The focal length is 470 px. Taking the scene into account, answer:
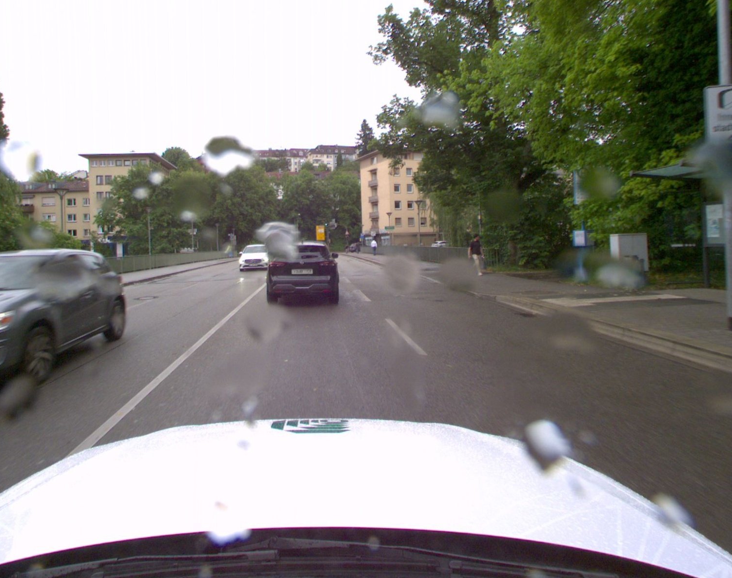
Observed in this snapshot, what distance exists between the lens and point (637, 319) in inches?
331

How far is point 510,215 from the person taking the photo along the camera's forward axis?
22064 millimetres

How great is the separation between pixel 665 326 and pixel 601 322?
2.93 ft

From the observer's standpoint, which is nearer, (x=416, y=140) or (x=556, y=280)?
(x=556, y=280)

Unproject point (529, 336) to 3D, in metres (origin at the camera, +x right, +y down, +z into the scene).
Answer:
(2.48, 0.68, 7.90)

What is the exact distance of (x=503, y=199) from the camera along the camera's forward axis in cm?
2214

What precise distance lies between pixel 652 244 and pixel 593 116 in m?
4.22

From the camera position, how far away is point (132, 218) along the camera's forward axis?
65929 millimetres

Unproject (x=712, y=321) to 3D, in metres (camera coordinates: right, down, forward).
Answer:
(5.08, 0.42, 7.92)

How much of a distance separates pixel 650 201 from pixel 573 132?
2981mm

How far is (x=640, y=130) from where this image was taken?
13925 millimetres

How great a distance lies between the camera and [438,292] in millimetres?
14554

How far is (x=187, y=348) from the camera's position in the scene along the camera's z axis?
6.80 m

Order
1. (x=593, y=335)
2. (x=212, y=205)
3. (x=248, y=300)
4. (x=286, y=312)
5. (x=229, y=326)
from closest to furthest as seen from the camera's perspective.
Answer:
1. (x=593, y=335)
2. (x=229, y=326)
3. (x=286, y=312)
4. (x=248, y=300)
5. (x=212, y=205)

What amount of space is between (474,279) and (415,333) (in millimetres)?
10745

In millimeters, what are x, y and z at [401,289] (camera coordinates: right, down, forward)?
(1026, -17, 15326)

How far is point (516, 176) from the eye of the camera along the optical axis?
2190 centimetres

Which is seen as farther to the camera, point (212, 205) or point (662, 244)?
point (212, 205)

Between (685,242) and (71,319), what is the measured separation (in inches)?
587

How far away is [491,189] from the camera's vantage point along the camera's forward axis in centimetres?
2228

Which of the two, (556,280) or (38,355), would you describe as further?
(556,280)

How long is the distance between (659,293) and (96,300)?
37.3ft

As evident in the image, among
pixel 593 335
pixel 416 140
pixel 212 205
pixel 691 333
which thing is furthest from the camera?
pixel 212 205
